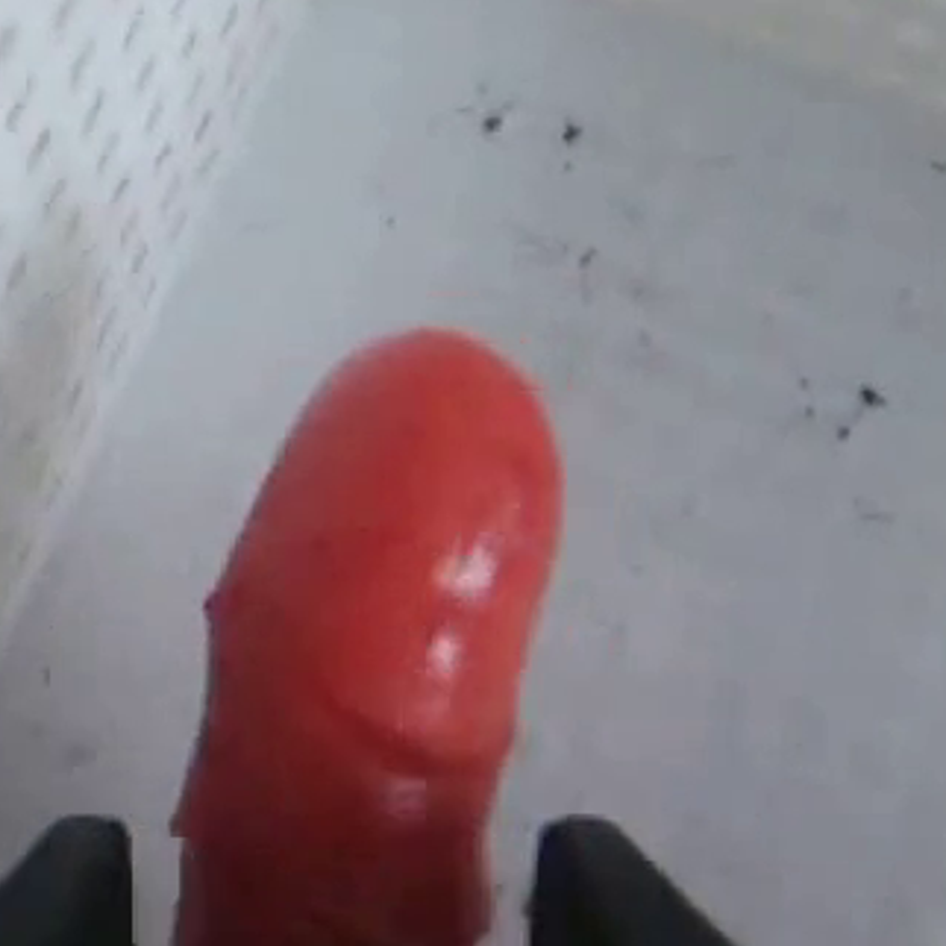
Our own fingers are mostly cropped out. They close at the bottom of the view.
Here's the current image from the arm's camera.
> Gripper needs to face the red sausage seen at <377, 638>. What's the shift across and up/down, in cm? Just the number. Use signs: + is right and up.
+0.2, +3.1
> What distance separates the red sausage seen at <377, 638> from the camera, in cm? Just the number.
9.9
